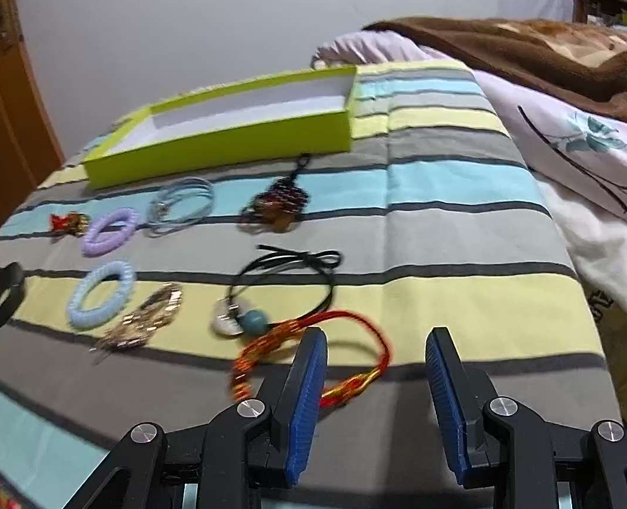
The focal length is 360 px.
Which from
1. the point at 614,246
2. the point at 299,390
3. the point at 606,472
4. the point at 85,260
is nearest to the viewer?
the point at 606,472

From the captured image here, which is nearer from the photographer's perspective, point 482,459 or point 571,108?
point 482,459

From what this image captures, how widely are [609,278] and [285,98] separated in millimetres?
407

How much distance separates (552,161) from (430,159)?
9.30 inches

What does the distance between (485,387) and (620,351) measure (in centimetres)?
33.9

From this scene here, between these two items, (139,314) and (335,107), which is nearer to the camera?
(139,314)

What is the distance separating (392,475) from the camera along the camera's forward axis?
103 millimetres

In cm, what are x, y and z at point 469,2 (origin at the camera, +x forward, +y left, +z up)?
(131.8, -69.4, 122.3)

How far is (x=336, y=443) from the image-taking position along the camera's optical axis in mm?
116

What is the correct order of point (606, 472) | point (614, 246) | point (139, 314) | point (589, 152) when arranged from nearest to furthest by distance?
point (606, 472) → point (139, 314) → point (614, 246) → point (589, 152)

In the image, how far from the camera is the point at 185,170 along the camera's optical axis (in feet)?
0.99

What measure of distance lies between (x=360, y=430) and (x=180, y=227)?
182mm

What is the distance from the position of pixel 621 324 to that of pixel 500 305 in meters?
0.27

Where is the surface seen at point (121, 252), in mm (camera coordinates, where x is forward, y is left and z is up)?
(236, 139, 1)

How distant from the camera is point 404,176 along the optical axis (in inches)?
8.91

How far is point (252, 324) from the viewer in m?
0.15

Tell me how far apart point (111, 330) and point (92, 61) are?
138.1 centimetres

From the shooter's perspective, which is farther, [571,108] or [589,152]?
[571,108]

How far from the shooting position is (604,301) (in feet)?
0.93

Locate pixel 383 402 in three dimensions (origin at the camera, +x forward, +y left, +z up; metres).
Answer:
(0.124, -0.024, -0.054)

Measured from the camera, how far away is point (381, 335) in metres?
0.14

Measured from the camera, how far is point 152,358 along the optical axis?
16.1 centimetres

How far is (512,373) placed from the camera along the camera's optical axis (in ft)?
0.38
